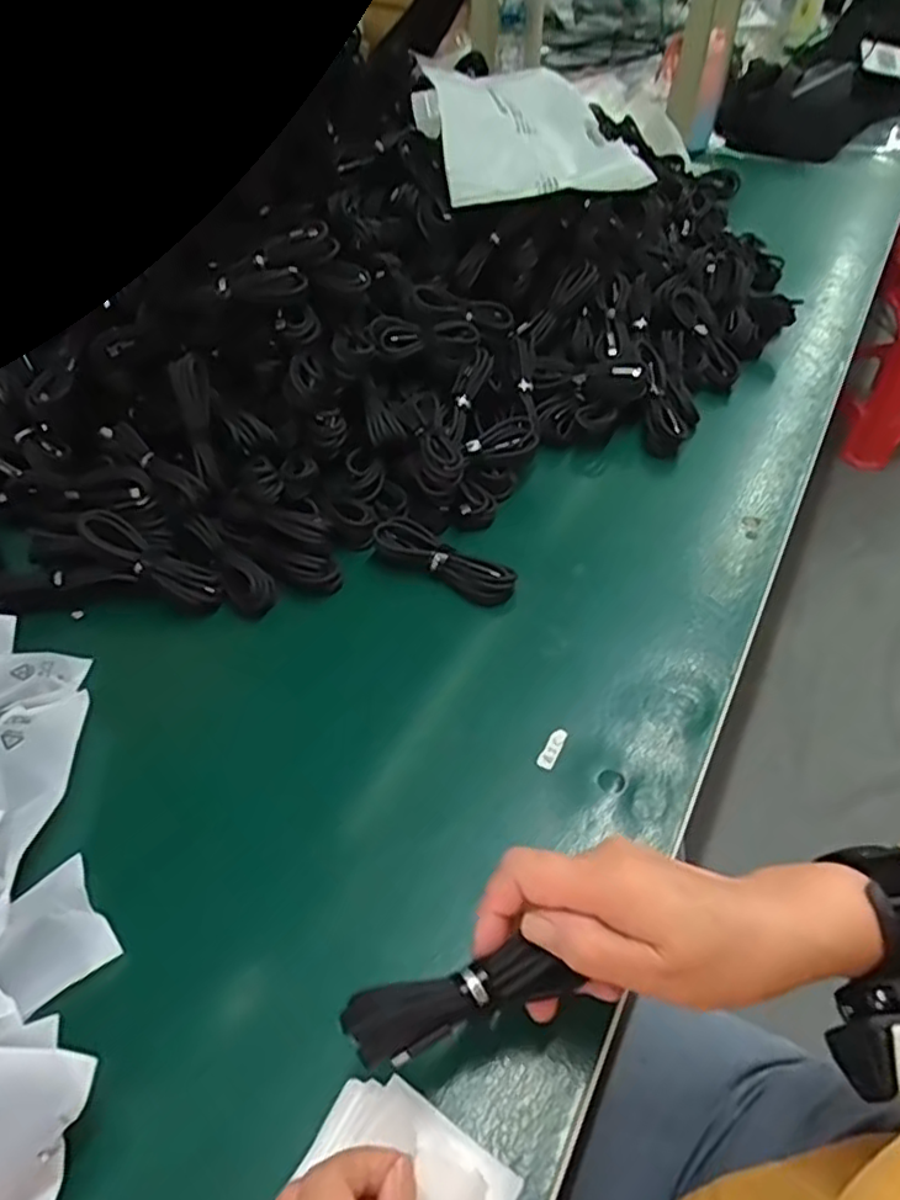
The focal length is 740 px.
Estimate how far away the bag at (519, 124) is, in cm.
65.7
